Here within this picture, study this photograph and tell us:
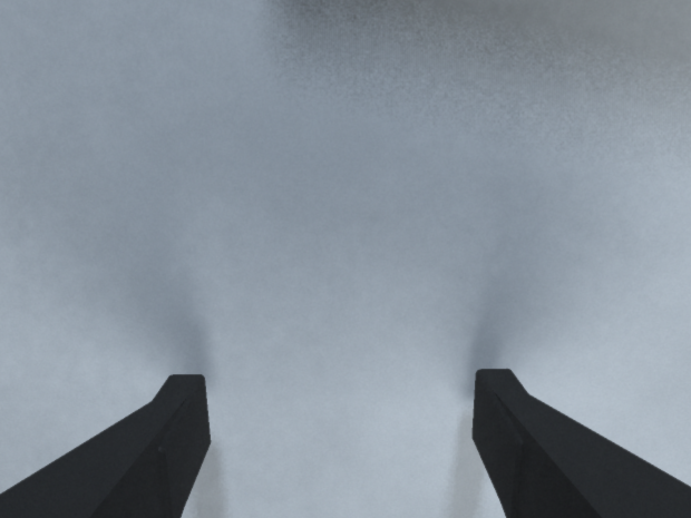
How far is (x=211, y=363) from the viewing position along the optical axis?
13.6 centimetres

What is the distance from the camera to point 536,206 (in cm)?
11.3

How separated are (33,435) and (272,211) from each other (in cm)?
10.7

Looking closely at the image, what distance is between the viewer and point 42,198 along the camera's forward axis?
4.66 inches

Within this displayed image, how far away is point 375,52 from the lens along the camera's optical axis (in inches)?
4.00

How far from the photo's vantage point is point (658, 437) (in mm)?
138

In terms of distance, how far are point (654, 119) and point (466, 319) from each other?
0.061 m

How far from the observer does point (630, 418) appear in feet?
0.447

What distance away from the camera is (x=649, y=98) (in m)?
0.103

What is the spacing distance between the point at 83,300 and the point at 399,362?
0.086 m

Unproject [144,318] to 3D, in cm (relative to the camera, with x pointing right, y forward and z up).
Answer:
(-5.4, 13.1, -1.6)

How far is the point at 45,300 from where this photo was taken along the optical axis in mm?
130

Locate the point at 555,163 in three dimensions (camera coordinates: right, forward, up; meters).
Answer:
(0.046, 0.109, 0.021)

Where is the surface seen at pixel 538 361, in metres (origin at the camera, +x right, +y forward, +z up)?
(0.051, 0.130, -0.027)

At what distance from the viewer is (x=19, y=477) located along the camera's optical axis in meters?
0.158

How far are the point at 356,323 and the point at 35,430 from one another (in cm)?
10.6

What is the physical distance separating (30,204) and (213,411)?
7.3 cm
